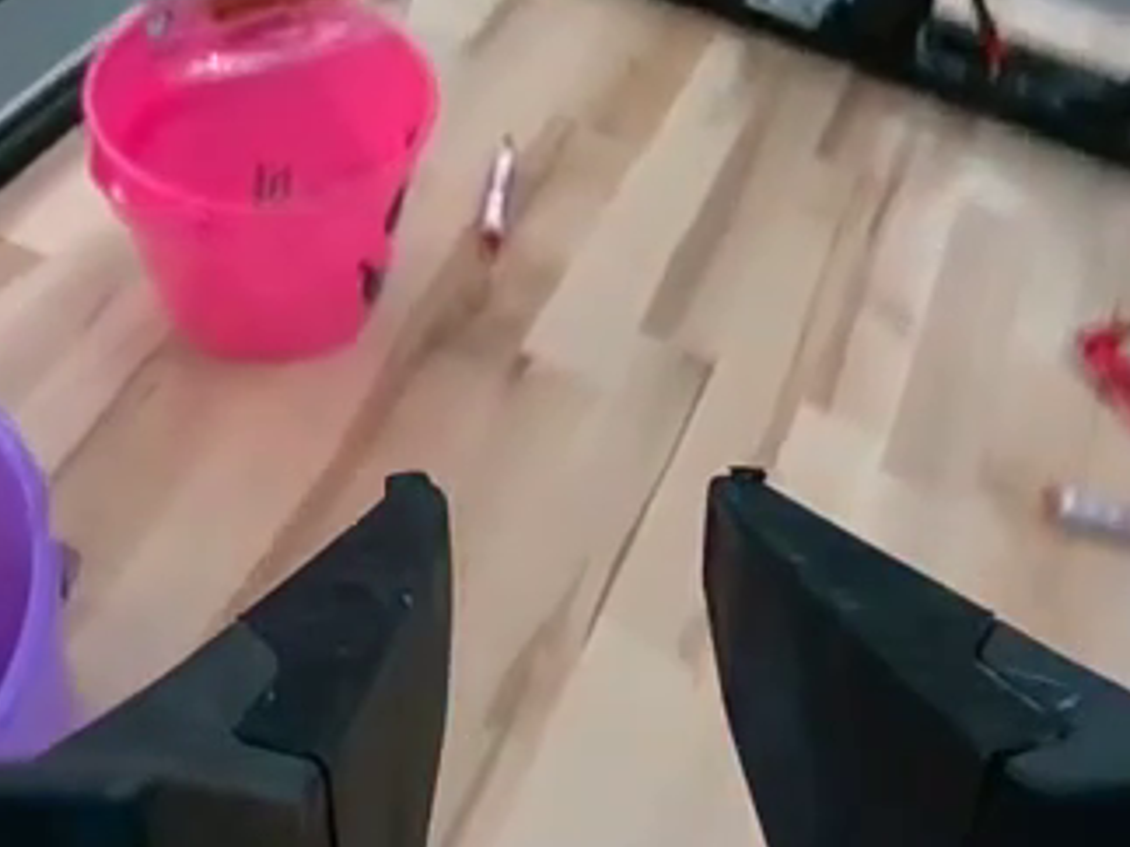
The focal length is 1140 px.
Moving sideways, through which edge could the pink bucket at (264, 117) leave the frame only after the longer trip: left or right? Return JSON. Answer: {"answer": "right"}
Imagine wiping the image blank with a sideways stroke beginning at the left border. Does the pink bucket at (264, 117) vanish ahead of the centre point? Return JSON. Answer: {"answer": "yes"}
